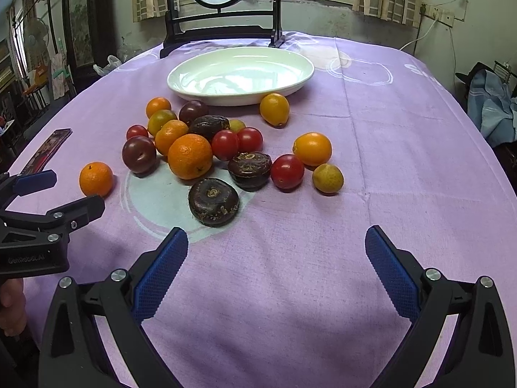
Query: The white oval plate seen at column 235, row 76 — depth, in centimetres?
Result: 38.5 centimetres
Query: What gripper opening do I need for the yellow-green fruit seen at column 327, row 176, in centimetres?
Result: 2.8 centimetres
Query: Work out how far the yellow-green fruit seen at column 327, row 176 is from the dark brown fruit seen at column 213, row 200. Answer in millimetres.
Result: 99 millimetres
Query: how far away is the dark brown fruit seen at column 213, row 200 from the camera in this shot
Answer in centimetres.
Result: 17.2 centimetres
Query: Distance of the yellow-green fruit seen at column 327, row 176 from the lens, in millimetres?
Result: 192 millimetres
